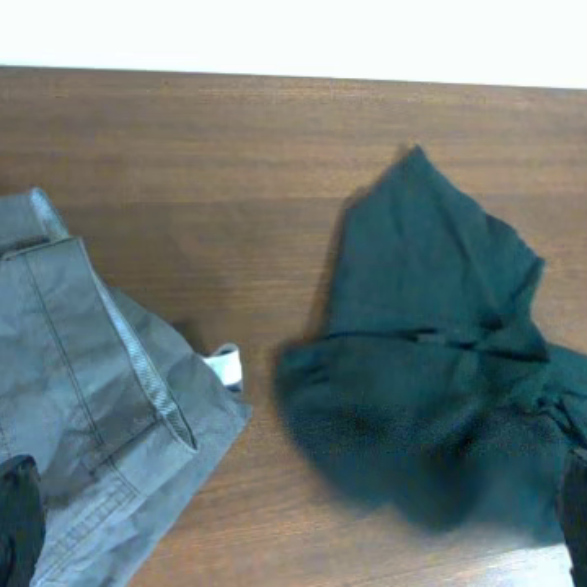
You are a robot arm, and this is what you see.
(1) From the wrist camera view, how far is the dark fabric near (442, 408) from the fingertips (mm)? No need to be exact.
Solution: 401 mm
